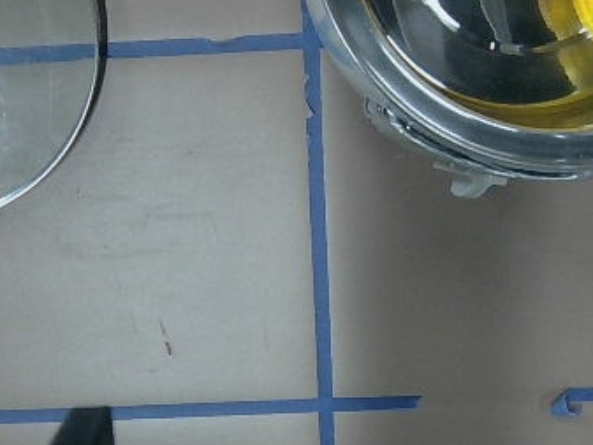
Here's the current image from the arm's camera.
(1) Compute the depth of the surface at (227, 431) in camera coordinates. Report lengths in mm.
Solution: Roughly 555 mm.
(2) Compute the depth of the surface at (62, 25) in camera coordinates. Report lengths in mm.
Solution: Roughly 497 mm.
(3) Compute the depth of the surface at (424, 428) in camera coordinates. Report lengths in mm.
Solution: Roughly 550 mm.
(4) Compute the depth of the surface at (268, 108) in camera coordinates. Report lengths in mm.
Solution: Roughly 505 mm.
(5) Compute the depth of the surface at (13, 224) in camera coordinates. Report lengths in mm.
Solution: Roughly 526 mm.
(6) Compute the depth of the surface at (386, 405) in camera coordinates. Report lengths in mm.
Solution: Roughly 547 mm.
